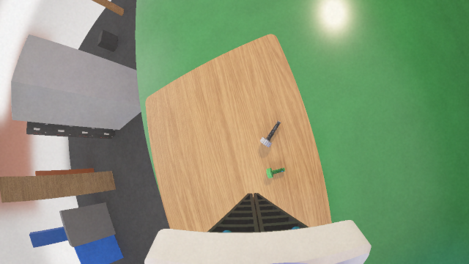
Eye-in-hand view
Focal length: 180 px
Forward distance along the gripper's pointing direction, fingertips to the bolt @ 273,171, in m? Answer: 0.071 m or so.
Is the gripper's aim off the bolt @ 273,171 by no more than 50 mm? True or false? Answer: true
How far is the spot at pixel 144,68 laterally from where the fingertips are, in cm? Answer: Something like 20.9 cm to the left.
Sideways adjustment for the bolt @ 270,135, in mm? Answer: Best guess: 27 mm to the right.
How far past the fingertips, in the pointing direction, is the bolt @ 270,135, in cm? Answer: About 8.5 cm.
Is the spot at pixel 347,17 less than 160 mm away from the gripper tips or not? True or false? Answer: false
